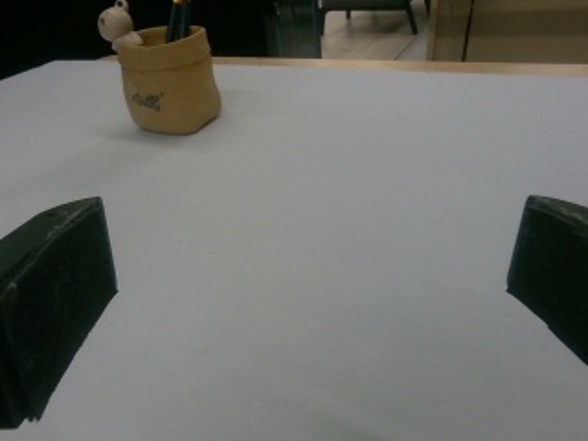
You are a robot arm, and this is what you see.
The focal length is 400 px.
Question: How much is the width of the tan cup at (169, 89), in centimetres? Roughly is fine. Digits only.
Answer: 8

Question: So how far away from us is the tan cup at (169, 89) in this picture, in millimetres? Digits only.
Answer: 329

